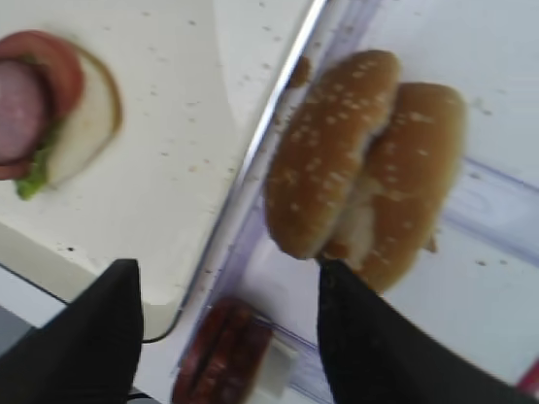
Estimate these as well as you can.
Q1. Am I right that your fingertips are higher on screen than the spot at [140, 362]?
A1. Yes

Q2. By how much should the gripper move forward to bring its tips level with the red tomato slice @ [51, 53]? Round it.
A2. 16cm

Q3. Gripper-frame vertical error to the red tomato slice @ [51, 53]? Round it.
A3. Up by 4cm

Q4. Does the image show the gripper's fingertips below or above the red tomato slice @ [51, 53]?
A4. Below

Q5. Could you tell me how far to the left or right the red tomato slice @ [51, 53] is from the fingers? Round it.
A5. Left by 9cm

